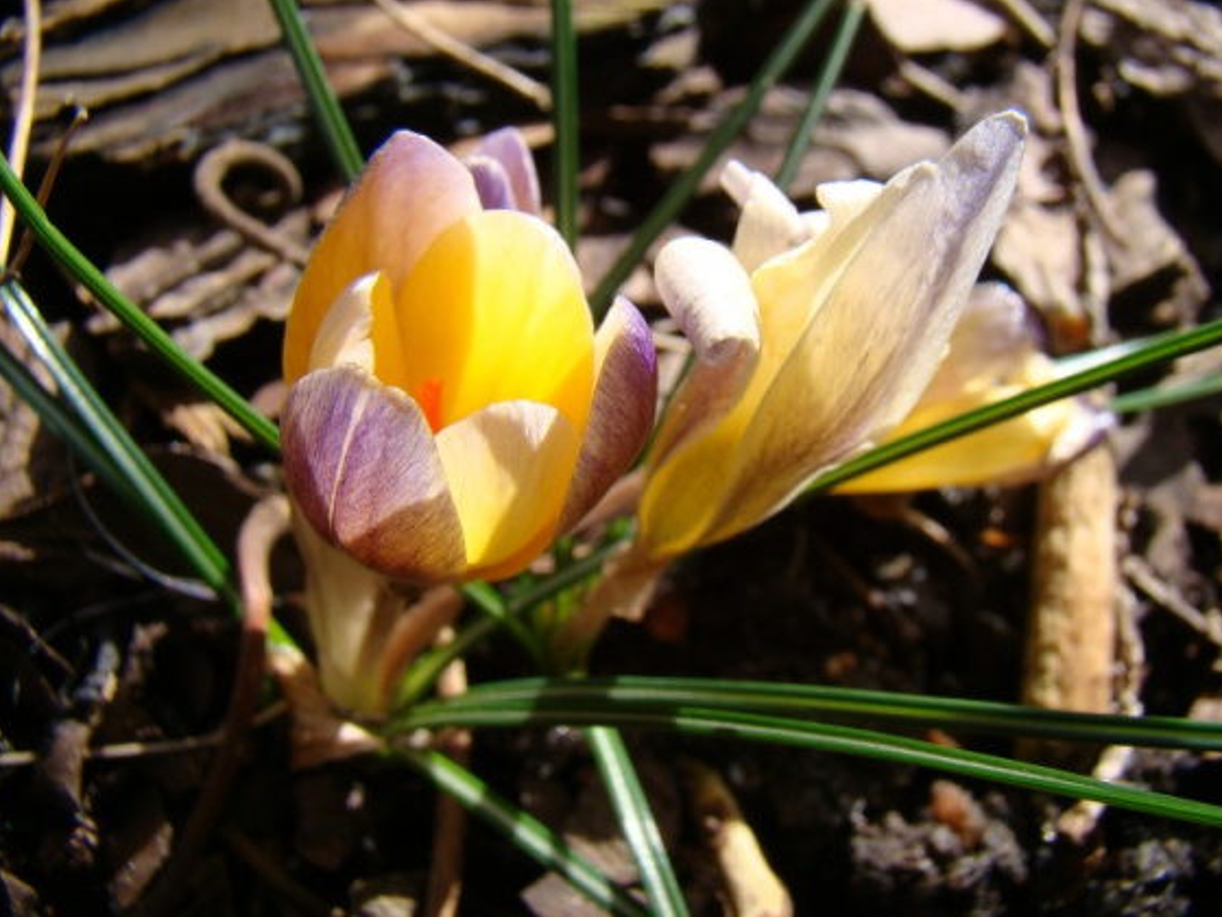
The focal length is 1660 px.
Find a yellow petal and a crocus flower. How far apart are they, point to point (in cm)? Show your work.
Yellow petal: at (841, 341), depth ≈ 13.3 cm
Crocus flower: at (444, 398), depth ≈ 14.6 cm
Difference in the image plane ≈ 3.4 cm
Depth difference = 14.6 − 13.3 = 1.3 cm
Total distance = √(difference in the image plane² + depth difference²) = √(3.4² + 1.3²) = 3.6 cm
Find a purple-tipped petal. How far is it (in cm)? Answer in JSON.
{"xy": [378, 232], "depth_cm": 13.8}
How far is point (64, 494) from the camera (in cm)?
16.9
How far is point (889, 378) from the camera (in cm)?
13.5
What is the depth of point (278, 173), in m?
0.197
